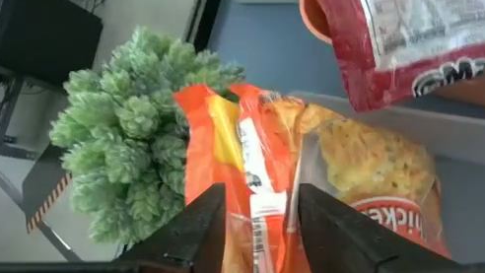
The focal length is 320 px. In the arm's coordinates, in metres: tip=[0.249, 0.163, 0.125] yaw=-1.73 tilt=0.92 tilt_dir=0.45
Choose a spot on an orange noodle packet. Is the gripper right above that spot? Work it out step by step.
Orange noodle packet: at (348, 167)
Where the gripper would land: (271, 198)
Error right in the picture ~ 0.021 m
Error up in the picture ~ 0.014 m
Picture right, in the arm's axes = (cos(yaw), sin(yaw)) = (cos(-1.73), sin(-1.73)) = (-0.159, -0.987)
Picture up, in the arm's axes = (-sin(yaw), cos(yaw)) = (0.987, -0.159)
Move = error right * picture right + error up * picture up = 0.021 * (-0.159, -0.987) + 0.014 * (0.987, -0.159) = (0.010, -0.023) m
Target = tip + move = (0.249, 0.163) + (0.010, -0.023) = (0.259, 0.140) m
Length of the move = sqrt(0.010**2 + (-0.023)**2) = 0.025 m
Lined up (within 0.02 m)? 0.025 >= 0.02, so no
